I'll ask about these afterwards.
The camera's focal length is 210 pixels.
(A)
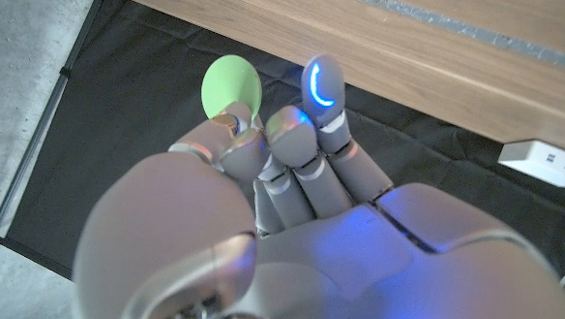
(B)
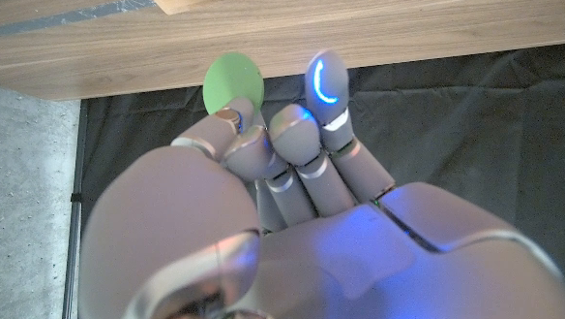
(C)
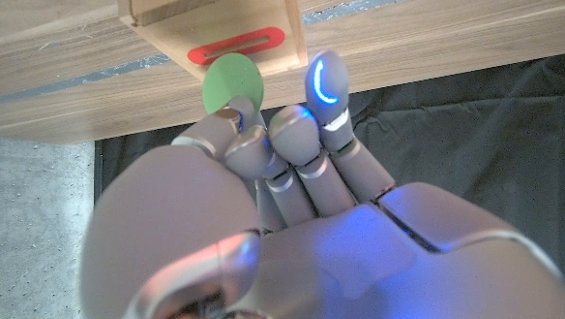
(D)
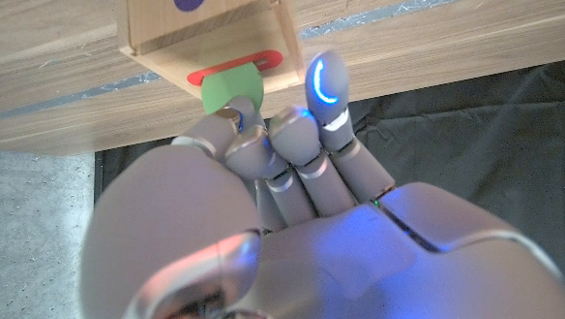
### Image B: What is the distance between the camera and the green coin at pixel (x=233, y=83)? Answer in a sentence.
The camera is 13.0 centimeters from the green coin at pixel (x=233, y=83).

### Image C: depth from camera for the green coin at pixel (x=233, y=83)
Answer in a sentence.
The green coin at pixel (x=233, y=83) sits about 12.8 centimeters away.

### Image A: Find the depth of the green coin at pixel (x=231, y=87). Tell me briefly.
12.9 centimeters.

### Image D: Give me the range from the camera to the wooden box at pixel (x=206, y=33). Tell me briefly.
About 11.1 centimeters.

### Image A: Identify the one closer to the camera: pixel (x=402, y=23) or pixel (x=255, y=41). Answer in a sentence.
That would be pixel (x=402, y=23).

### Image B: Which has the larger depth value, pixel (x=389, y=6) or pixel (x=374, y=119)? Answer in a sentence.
Pixel (x=374, y=119) is further.

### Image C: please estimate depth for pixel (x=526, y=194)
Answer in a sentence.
I'd estimate 48.4 centimeters.

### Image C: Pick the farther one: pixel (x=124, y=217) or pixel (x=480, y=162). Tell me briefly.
Pixel (x=480, y=162), by depth.

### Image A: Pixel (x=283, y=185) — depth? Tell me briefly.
Close to 9.7 centimeters.

